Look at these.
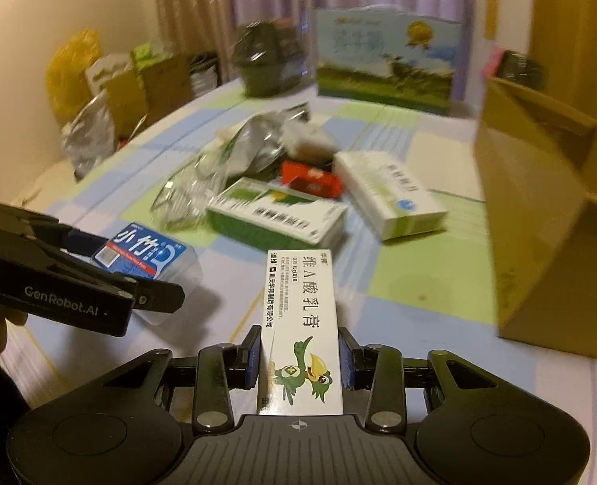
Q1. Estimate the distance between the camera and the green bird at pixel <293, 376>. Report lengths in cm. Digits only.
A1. 11.1

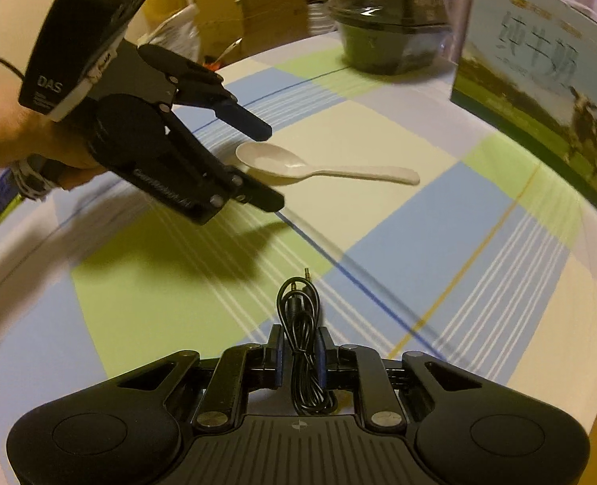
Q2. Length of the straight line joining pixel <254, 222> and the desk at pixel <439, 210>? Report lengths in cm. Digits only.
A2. 14.2

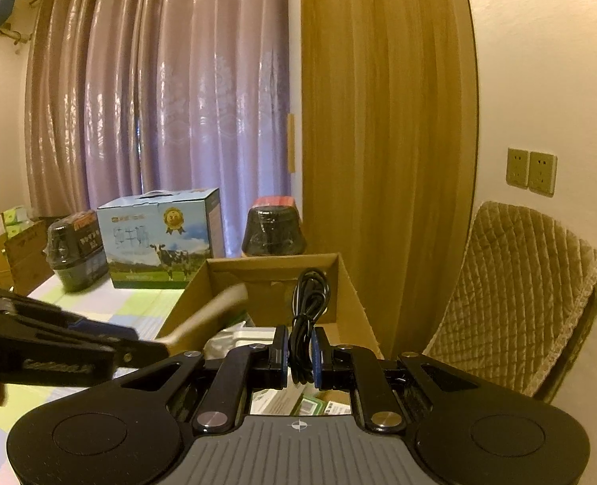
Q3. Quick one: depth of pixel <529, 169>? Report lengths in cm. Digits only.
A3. 51.1

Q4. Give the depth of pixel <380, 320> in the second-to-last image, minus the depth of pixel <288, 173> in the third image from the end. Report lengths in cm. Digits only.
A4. -13.9

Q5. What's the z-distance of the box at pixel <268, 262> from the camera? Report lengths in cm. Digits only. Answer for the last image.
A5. 45.2

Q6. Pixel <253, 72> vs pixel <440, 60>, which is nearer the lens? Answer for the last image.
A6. pixel <440, 60>

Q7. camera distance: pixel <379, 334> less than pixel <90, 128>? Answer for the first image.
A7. Yep.

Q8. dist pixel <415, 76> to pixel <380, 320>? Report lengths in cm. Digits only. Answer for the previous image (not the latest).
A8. 36.4

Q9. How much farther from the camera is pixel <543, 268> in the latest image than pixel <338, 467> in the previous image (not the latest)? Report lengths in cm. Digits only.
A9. 38.9

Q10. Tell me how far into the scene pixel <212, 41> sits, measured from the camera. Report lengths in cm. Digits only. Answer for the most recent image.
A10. 127.4

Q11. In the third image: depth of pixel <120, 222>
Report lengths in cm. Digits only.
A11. 56.6

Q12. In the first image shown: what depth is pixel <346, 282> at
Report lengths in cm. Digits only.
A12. 22.6

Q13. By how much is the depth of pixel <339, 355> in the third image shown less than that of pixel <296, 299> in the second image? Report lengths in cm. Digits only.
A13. 7.0

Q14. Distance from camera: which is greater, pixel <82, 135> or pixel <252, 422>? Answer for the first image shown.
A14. pixel <82, 135>

